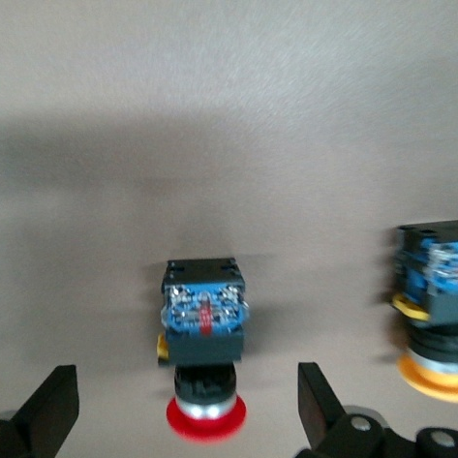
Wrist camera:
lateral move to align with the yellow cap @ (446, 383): right by 12 cm
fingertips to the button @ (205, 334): 2 cm
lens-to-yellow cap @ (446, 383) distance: 17 cm
